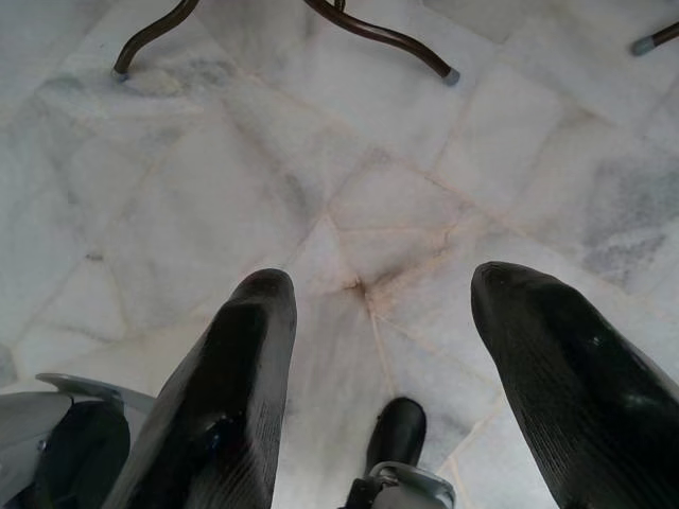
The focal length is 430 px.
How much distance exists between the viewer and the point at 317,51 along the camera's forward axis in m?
0.812

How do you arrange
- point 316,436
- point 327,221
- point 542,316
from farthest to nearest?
point 327,221 > point 316,436 > point 542,316

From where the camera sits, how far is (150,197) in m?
0.769

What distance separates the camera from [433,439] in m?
0.624

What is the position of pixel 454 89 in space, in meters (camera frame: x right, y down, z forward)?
(0.202, -0.289, 0.763)

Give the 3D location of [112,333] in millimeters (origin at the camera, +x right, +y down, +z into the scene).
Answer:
(-377, 135, 710)

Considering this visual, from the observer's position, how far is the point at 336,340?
67.0 centimetres

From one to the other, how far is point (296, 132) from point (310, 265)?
0.248m

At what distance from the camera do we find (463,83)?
2.512 feet

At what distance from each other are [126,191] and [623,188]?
2.780 feet

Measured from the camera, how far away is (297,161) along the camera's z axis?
755 millimetres

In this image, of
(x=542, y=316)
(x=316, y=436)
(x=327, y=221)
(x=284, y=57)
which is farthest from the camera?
(x=284, y=57)

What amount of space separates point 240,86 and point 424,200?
16.18 inches

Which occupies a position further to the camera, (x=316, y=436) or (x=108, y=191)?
(x=108, y=191)

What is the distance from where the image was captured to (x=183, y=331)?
0.699 meters

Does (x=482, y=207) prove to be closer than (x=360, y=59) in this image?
Yes

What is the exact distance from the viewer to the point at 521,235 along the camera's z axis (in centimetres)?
68.4

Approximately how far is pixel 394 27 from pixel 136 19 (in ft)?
1.718

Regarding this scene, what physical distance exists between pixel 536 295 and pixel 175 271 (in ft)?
2.368

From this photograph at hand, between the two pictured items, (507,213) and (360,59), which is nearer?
(507,213)

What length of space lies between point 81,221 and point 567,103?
88.6cm

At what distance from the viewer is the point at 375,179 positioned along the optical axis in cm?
73.2

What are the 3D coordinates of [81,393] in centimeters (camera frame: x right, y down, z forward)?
(-19.2, 10.5, 31.7)
